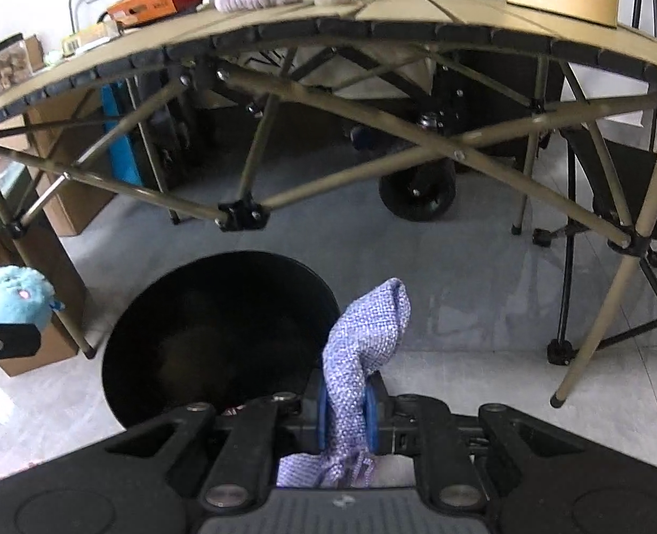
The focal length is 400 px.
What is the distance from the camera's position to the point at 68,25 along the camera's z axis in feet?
3.672

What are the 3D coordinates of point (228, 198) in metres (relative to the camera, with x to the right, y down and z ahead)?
(-0.270, -0.185, 1.038)

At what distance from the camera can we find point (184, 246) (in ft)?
2.956

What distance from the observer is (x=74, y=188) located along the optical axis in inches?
38.14

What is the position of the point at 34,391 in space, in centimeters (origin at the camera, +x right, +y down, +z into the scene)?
(-59.7, 24.0, 60.9)

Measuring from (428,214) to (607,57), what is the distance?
27.37 inches

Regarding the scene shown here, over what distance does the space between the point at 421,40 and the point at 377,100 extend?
0.656 meters

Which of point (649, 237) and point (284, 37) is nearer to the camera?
point (284, 37)

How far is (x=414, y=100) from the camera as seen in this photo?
762mm

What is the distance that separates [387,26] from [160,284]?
12.70 inches

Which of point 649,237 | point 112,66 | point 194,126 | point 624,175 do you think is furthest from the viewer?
point 194,126

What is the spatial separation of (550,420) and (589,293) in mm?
316

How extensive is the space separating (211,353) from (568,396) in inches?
20.84

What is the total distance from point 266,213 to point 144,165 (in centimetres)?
84.8

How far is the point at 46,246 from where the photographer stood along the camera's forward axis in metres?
0.659

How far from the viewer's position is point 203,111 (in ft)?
2.911

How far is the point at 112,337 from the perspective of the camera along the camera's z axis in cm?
33.0

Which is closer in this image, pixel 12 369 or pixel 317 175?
pixel 12 369

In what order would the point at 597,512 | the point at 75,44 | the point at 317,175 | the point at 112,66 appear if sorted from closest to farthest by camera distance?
the point at 597,512 → the point at 112,66 → the point at 75,44 → the point at 317,175

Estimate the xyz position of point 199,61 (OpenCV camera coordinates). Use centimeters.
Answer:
(-10.4, -16.4, 27.5)

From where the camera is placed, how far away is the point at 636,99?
235mm

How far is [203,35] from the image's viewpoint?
0.646ft
